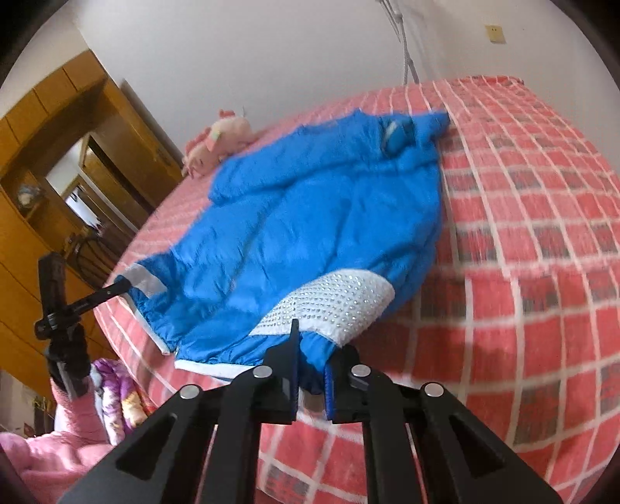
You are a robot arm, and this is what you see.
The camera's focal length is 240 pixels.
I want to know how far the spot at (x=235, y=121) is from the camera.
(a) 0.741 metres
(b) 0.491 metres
a
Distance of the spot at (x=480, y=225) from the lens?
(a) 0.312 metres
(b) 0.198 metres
b
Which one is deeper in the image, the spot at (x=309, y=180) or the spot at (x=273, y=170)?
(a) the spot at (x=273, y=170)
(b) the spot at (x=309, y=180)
a
